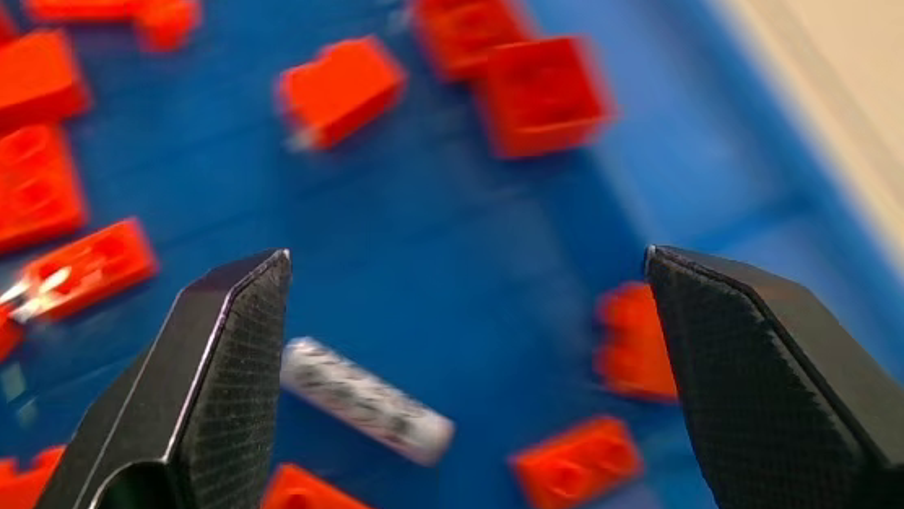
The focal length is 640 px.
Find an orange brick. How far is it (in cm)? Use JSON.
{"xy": [573, 469], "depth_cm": 16.3}
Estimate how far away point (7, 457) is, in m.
0.156
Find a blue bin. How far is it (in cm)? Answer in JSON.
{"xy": [454, 267], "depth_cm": 18.8}
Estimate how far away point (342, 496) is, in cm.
14.8
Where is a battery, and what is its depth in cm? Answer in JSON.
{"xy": [316, 373], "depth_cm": 16.3}
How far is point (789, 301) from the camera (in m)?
0.074
